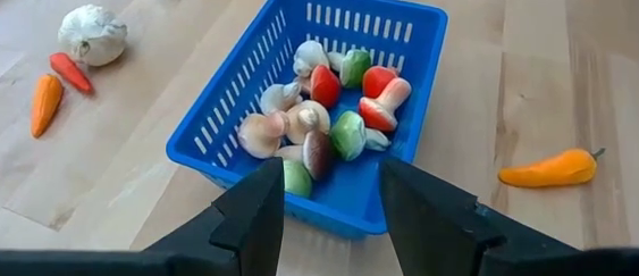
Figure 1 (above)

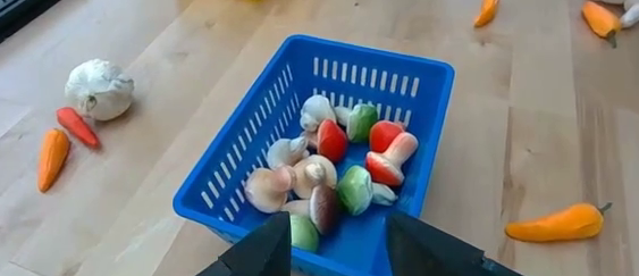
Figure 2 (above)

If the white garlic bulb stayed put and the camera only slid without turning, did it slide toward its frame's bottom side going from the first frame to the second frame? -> no
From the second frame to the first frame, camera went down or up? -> down
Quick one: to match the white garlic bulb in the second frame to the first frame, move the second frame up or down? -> up
